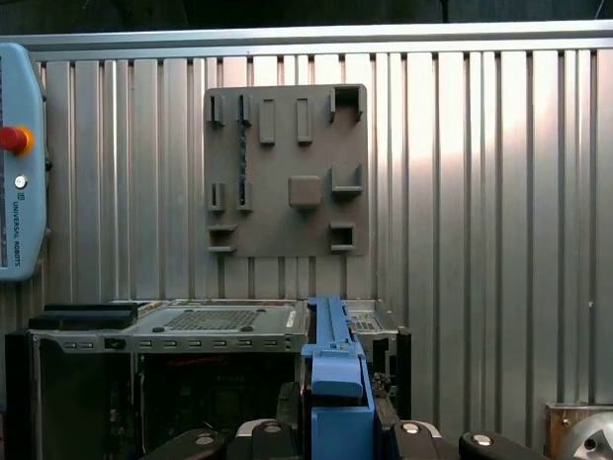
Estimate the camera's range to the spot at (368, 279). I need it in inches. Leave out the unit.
19.7
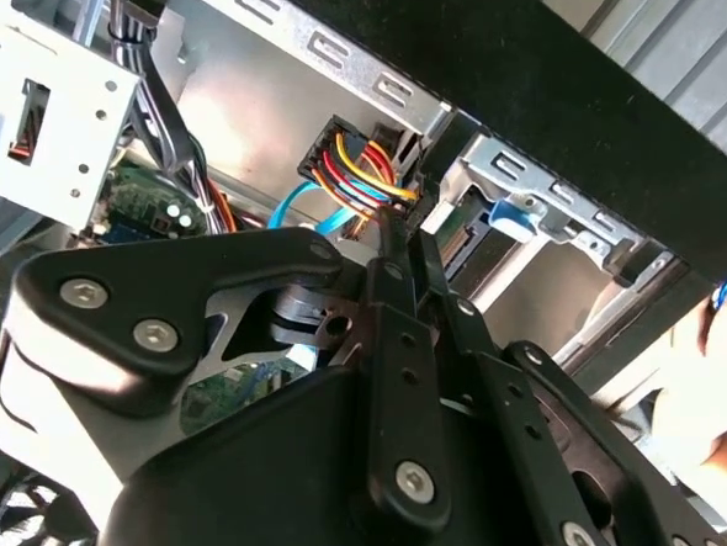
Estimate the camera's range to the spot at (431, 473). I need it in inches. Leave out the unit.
2.6
